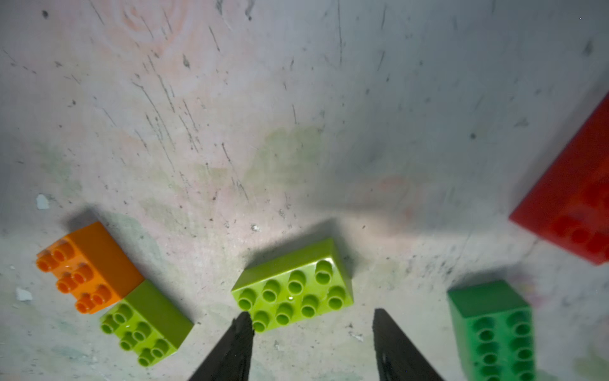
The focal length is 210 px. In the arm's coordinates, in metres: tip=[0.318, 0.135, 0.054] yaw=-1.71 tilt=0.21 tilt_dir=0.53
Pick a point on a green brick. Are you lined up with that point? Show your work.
Green brick: at (297, 287)
Going straight down, the gripper lands at: (313, 282)
Offset right in the image ≈ -0.010 m
Offset up in the image ≈ -0.003 m
Image right, in the arm's axes = (cos(yaw), sin(yaw)) = (cos(-1.71), sin(-1.71)) = (-0.139, -0.990)
Image up, in the arm's axes = (-sin(yaw), cos(yaw)) = (0.990, -0.139)
Move = offset right * image right + offset up * image up = -0.010 * (-0.139, -0.990) + (-0.003) * (0.990, -0.139) = (-0.002, 0.010) m
Goal = tip + move = (0.318, 0.135) + (-0.002, 0.010) = (0.316, 0.145) m
Length of the move = sqrt((-0.002)^2 + 0.010^2) = 0.010 m
Lined up (within 0.02 m)? 0.010 < 0.02, so yes
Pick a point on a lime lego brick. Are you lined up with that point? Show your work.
Lime lego brick: at (151, 327)
Going straight down, the gripper lands at: (313, 282)
Offset right in the image ≈ -0.109 m
Offset up in the image ≈ -0.045 m
Image right, in the arm's axes = (cos(yaw), sin(yaw)) = (cos(-1.71), sin(-1.71)) = (-0.139, -0.990)
Image up, in the arm's axes = (-sin(yaw), cos(yaw)) = (0.990, -0.139)
Move = offset right * image right + offset up * image up = -0.109 * (-0.139, -0.990) + (-0.045) * (0.990, -0.139) = (-0.029, 0.114) m
Goal = tip + move = (0.318, 0.135) + (-0.029, 0.114) = (0.289, 0.249) m
Length of the move = sqrt((-0.029)^2 + 0.114^2) = 0.118 m
Lined up (within 0.02 m)? 0.118 >= 0.02, so no
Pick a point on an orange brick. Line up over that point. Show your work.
Orange brick: at (96, 273)
Going straight down, the gripper lands at: (313, 282)
Offset right in the image ≈ -0.137 m
Offset up in the image ≈ -0.007 m, ignoring height (the point only appears above the landing spot because of the viewpoint)
Image right, in the arm's axes = (cos(yaw), sin(yaw)) = (cos(-1.71), sin(-1.71)) = (-0.139, -0.990)
Image up, in the arm's axes = (-sin(yaw), cos(yaw)) = (0.990, -0.139)
Move = offset right * image right + offset up * image up = -0.137 * (-0.139, -0.990) + (-0.007) * (0.990, -0.139) = (0.012, 0.137) m
Goal = tip + move = (0.318, 0.135) + (0.012, 0.137) = (0.330, 0.272) m
Length of the move = sqrt(0.012^2 + 0.137^2) = 0.138 m
Lined up to begin with (within 0.02 m)? 0.138 >= 0.02, so no
